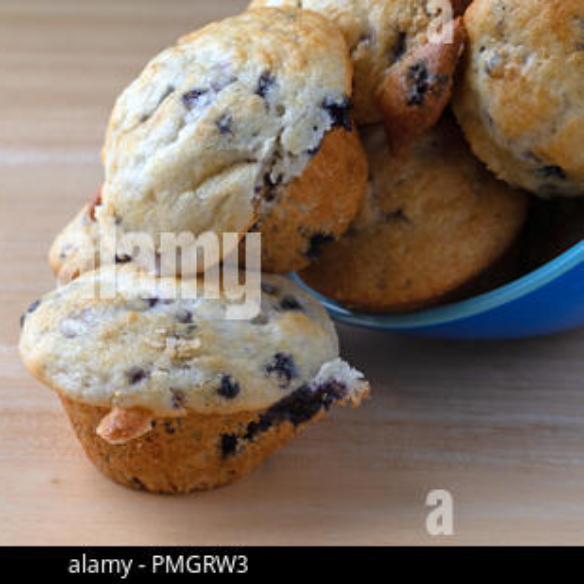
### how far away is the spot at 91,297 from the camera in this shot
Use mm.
Measured from the camera, the spot at 91,297 is 391 millimetres away.

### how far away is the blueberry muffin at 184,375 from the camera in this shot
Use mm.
Measured from the camera, the blueberry muffin at 184,375 is 373 millimetres away.

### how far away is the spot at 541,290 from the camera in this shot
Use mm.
Measured from the camera, the spot at 541,290 is 401 millimetres away.

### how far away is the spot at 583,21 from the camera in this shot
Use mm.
Measured from the camera, the spot at 583,21 is 385 millimetres away.

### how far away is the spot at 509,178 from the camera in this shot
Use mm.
Measured from the camera, the spot at 509,178 is 404 millimetres away.

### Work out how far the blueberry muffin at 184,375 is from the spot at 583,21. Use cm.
The spot at 583,21 lies at a distance from the blueberry muffin at 184,375 of about 12.6 centimetres.

